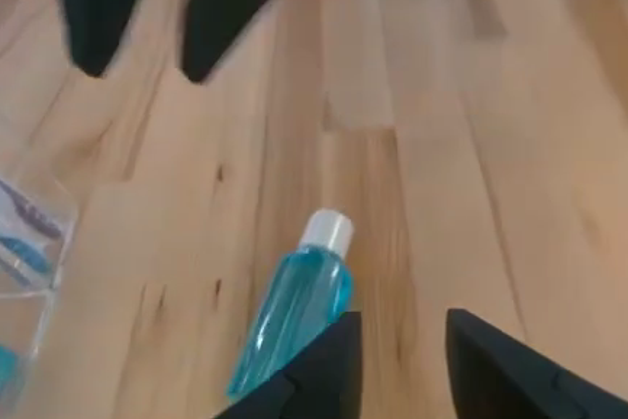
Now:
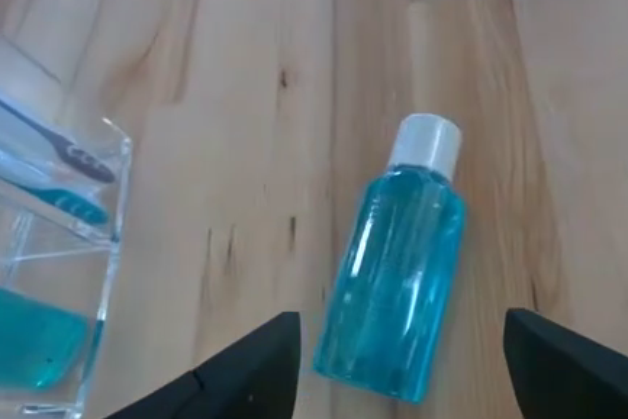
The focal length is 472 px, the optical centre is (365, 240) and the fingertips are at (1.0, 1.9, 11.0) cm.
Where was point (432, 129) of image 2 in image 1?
[334, 222]
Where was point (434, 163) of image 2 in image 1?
[332, 246]
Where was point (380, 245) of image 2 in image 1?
[289, 302]
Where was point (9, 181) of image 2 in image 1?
out of view
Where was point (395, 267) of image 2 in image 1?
[298, 319]
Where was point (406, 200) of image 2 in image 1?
[311, 271]
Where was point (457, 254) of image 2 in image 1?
[344, 313]
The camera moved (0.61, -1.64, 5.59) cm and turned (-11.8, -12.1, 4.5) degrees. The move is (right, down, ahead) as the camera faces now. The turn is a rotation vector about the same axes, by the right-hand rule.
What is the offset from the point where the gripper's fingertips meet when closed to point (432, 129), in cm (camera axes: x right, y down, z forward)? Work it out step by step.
Match in image 1: (334, 222)
Lens distortion: small
Without the rotation = (334, 222) rotated by (11.8, 12.1, -4.5) degrees = (430, 120)
Parallax in y = 120 - 129 = -9 px, too small to triangulate
Depth by eye ~ 15.6 cm
Right of the camera = (x - centre x) * depth / focal length = (432 - 365) * 15.6 / 472 = 2.2 cm
Down from the camera = (y - centre y) * depth / focal length = (129 - 240) * 15.6 / 472 = -3.7 cm
From the fingertips = (right, down, depth) - fingertips = (2.2, -3.7, 15.6) - (1.0, 1.9, 11.0) = (1.2, -5.6, 4.6) cm
Between the fingers? no
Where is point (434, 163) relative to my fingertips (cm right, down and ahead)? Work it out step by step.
Match in image 1: (332, 246)
Lens distortion: small
Without the rotation = (332, 246) rotated by (11.8, 12.1, -4.5) degrees = (429, 146)
Parallax in y = 146 - 163 = -17 px
Pixels from centre = 146 - 240 = -94 px
Depth = (focal length * move down - pixels from centre * move ahead) / parallax = (472 * (-1.64) - (-94) * 5.59) / (-17) = (-774.08 - (-525.46)) / (-17) = -248.62 / (-17) = 14.6 cm
Right of the camera = (x - centre x) * depth / focal length = (434 - 365) * 14.6 / 472 = 2.1 cm
Down from the camera = (y - centre y) * depth / focal length = (163 - 240) * 14.6 / 472 = -2.4 cm
From the fingertips = (right, down, depth) - fingertips = (2.1, -2.4, 14.6) - (1.0, 1.9, 11.0) = (1.1, -4.3, 3.6) cm
Between the fingers? no
